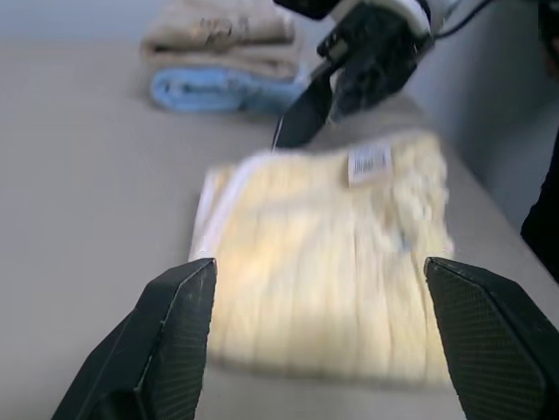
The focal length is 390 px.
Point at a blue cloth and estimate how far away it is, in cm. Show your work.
Location: (182, 89)
Opposite edges: (228, 111), (229, 69)
Size in the image = √((229 − 228)² + (111 − 69)²) = 42 px
Physical size ≈ 4.2 cm
Depth = focal length × physical size ÷ size in the image = 390 × 4.2 ÷ 42 = 39.0 cm
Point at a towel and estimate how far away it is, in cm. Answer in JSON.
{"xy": [321, 240], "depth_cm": 19.6}
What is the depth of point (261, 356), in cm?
15.7
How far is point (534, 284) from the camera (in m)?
0.22
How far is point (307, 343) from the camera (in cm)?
16.1
